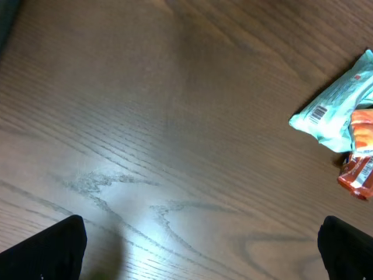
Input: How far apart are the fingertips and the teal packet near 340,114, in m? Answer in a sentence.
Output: Distance from the claw tips to the teal packet near 340,114 is estimated at 0.238 m.
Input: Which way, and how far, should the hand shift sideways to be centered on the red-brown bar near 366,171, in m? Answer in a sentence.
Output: To be in line with the red-brown bar near 366,171, the fingertips should slide 0.196 m right.
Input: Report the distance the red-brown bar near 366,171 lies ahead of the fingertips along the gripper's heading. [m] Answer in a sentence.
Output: Along the tool axis, the red-brown bar near 366,171 sits beyond the tool tip by 0.182 m.
